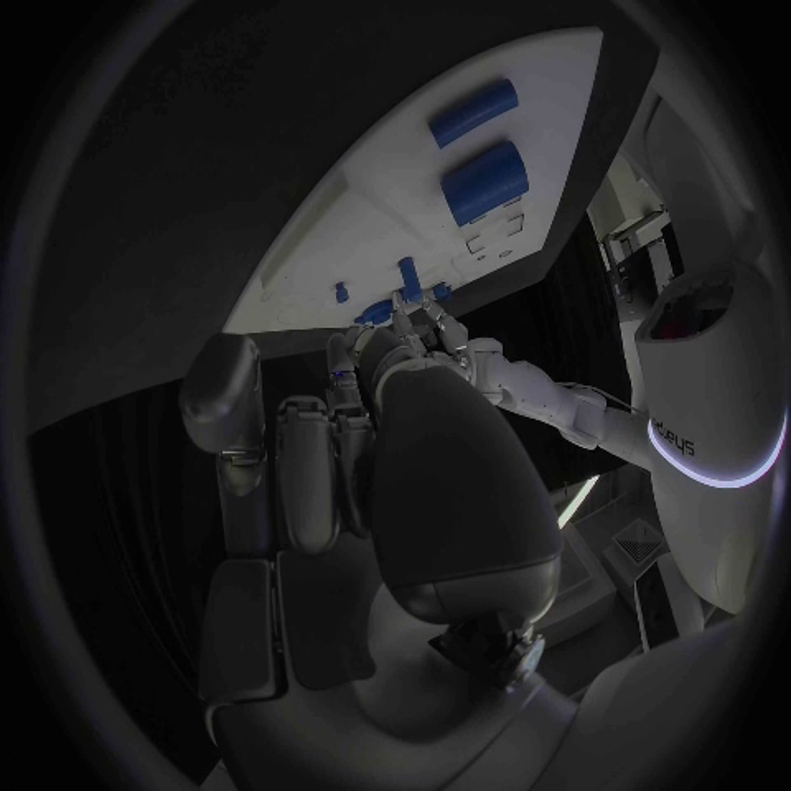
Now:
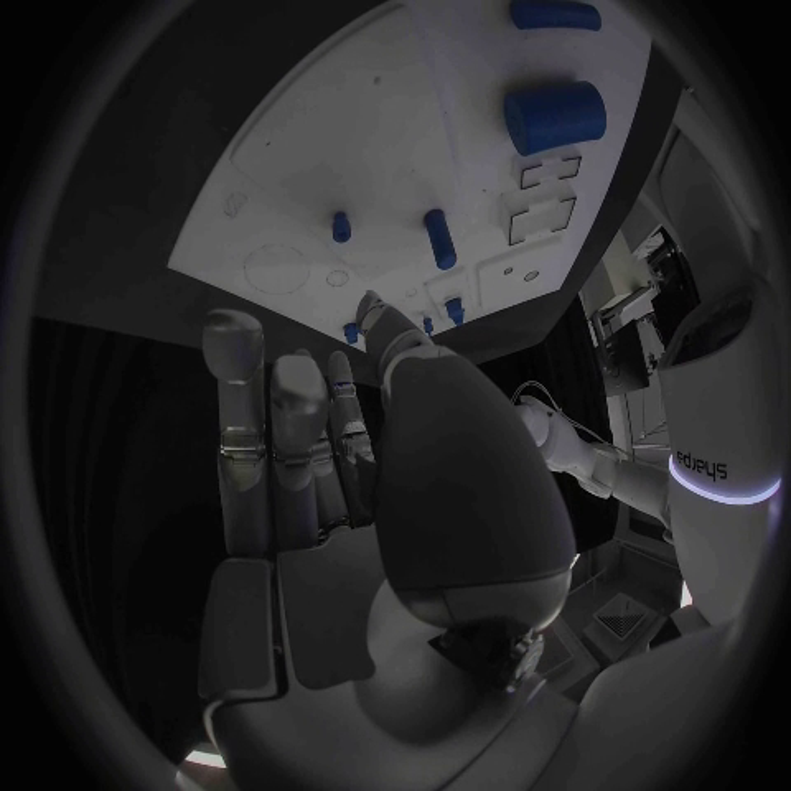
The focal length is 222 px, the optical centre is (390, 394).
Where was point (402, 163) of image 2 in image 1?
[373, 250]
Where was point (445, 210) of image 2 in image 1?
[413, 256]
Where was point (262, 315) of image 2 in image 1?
[290, 335]
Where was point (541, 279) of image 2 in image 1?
[516, 251]
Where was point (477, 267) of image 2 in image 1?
[452, 262]
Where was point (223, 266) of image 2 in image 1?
[262, 322]
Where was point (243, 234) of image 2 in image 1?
[274, 305]
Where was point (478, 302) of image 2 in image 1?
[461, 278]
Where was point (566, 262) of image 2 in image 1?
[539, 235]
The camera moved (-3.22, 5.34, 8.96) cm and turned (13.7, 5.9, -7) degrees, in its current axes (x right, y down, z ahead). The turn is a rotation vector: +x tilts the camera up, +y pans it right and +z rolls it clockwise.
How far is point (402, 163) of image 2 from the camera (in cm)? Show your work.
Match in image 1: (373, 250)
Lens distortion: too large to triangulate
Estimated depth ≈ 10.6 cm
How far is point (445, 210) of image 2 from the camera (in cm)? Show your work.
Match in image 1: (413, 256)
Lens distortion: too large to triangulate
Estimated depth ≈ 14.5 cm
